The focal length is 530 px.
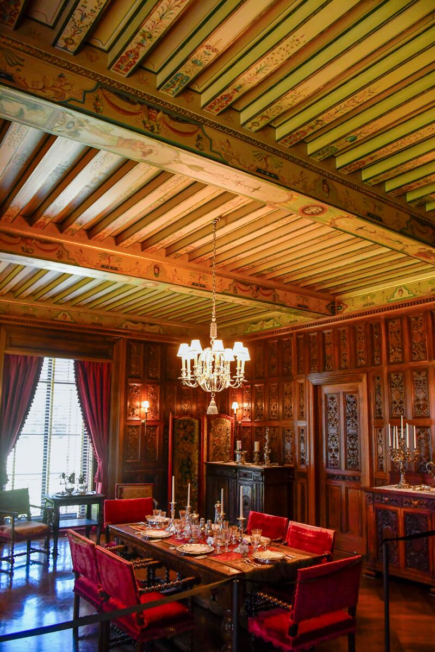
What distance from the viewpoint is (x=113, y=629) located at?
441 cm

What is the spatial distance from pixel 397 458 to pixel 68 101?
5376 millimetres

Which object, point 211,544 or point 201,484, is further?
point 201,484

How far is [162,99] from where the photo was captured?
3.06 metres

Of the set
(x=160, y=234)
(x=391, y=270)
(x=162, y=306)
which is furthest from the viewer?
(x=162, y=306)

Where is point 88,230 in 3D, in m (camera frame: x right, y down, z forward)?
(-1.33, -0.99, 5.44)

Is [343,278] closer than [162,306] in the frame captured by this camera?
Yes

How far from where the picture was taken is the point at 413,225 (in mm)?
4562

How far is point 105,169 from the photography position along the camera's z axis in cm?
405

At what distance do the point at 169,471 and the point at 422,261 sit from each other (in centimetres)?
551

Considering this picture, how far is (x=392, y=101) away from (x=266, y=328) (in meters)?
6.08

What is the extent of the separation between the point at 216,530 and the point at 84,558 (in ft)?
3.72

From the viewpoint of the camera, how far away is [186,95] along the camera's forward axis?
3.13 m

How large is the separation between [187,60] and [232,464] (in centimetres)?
683

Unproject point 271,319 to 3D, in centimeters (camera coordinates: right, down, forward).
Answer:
(92, -12, 900)

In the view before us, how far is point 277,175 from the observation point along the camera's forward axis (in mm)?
3598

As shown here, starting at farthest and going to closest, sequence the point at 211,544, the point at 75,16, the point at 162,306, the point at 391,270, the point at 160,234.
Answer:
the point at 162,306 > the point at 391,270 > the point at 160,234 > the point at 211,544 > the point at 75,16

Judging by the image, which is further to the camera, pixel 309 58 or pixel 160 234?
pixel 160 234

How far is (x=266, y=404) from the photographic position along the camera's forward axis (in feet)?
29.1

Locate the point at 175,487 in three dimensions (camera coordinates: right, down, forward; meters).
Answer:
(-0.71, 2.75, 9.02)

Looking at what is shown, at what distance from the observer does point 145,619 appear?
363cm

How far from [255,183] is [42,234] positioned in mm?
2524

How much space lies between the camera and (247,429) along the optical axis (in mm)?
9219
